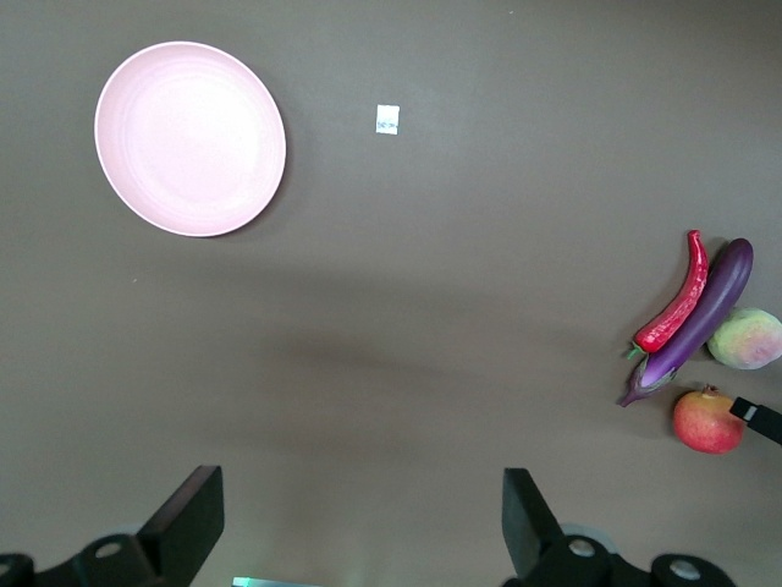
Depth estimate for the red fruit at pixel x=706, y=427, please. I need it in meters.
0.582 m

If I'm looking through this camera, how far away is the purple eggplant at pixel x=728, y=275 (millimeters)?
558 mm

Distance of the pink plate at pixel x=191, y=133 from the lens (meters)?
0.521 m

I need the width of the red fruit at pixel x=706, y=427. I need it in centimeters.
6.6 cm

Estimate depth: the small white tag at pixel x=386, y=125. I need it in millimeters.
532 mm

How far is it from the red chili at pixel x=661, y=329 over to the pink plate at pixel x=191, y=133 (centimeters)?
59.9 cm

